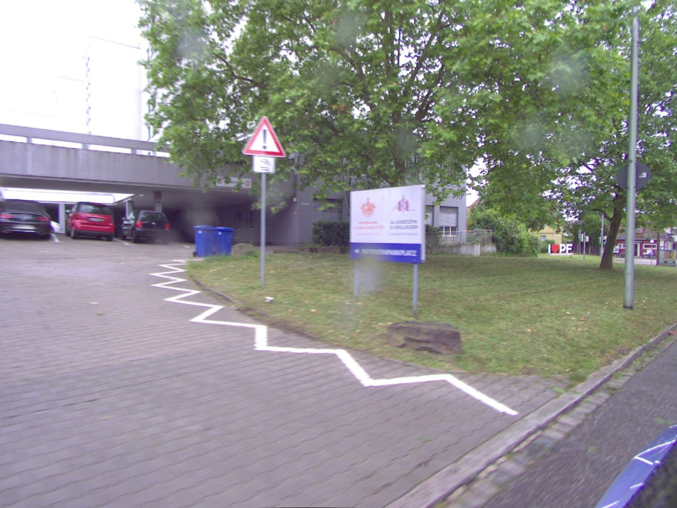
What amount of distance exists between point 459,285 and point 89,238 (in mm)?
14798

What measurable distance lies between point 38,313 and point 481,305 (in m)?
7.52

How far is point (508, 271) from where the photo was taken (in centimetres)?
1568

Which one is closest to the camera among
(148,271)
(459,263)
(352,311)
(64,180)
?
(352,311)

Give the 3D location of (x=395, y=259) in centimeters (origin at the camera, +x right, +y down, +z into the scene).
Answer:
(95, 9, 718)

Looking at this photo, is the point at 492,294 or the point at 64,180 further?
the point at 64,180

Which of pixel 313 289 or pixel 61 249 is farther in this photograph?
pixel 61 249

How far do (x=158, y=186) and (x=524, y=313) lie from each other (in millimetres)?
18014

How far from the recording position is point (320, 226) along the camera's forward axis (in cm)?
2255

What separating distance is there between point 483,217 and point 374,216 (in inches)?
1274

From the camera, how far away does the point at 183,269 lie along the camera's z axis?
34.8ft

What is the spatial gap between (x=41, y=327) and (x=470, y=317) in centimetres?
640

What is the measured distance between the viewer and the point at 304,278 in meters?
9.79

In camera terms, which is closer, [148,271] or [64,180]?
[148,271]

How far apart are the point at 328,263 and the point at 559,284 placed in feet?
23.2

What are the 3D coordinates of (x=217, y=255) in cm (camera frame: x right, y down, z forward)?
(-380, 6, 1295)

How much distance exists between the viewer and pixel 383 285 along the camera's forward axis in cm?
1005

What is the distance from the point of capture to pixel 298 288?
830cm

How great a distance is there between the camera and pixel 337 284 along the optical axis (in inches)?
370

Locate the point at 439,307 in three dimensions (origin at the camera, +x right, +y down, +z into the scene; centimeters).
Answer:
(185, 93, 787)

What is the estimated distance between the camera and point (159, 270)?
1011cm

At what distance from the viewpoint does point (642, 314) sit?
8.81 m

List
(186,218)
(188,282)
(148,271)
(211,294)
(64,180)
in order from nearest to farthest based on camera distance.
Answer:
(211,294), (188,282), (148,271), (64,180), (186,218)
